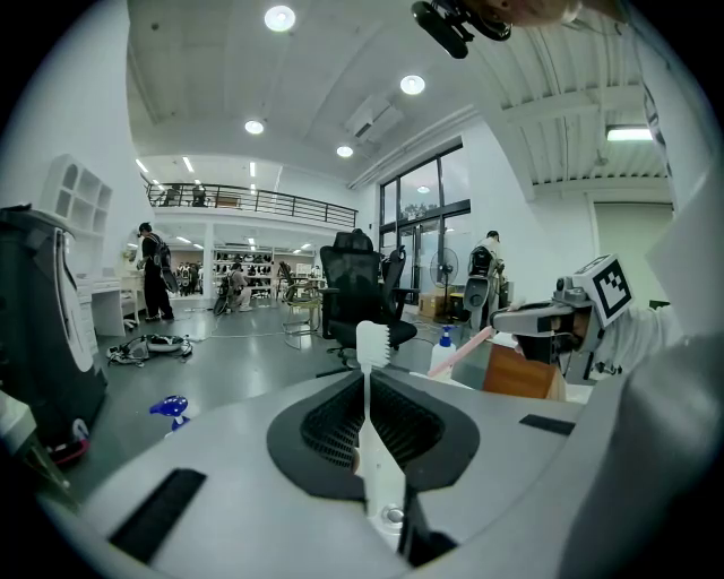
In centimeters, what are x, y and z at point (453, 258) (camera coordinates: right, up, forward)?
(201.6, 68.2, 353.5)

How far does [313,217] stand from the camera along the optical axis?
19.553 ft

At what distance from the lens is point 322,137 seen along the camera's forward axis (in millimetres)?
4505

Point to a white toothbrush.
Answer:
(371, 345)

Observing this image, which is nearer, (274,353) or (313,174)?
(274,353)

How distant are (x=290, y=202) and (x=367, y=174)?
3024 mm

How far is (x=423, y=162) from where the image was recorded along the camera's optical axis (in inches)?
178.72

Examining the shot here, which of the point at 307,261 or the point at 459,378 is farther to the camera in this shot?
the point at 307,261

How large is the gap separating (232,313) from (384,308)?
10.015 ft

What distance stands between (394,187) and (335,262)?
18.985 ft

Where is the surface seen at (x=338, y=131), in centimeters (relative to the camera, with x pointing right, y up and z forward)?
(-78.4, 511.4, 435.7)

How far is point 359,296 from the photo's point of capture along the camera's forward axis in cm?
132.6

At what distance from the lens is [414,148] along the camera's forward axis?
4.320m

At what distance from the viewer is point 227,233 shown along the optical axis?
464.8cm

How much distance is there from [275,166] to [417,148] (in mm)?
5177

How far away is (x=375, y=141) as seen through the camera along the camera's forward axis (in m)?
4.820

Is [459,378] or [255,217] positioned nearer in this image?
[459,378]

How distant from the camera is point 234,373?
1074 mm
